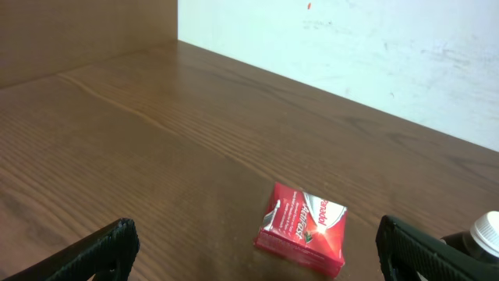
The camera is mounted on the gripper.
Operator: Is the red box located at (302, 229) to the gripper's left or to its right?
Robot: Right.
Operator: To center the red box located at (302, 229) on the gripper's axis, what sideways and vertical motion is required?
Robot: Right by 0.050 meters and down by 0.115 meters.
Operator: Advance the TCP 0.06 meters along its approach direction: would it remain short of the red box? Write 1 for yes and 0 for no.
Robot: 1
